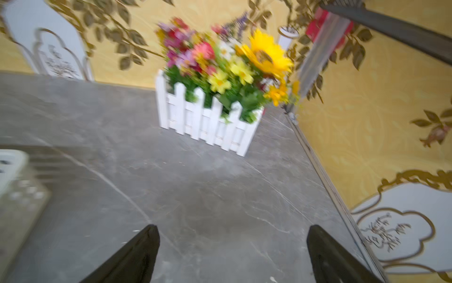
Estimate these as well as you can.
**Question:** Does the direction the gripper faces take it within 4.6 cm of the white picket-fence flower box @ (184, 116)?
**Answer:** nope

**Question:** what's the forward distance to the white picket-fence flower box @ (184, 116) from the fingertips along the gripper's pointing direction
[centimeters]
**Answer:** around 25.8 cm

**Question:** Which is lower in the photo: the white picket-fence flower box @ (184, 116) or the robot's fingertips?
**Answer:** the robot's fingertips

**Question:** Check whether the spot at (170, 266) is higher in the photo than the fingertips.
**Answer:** nope

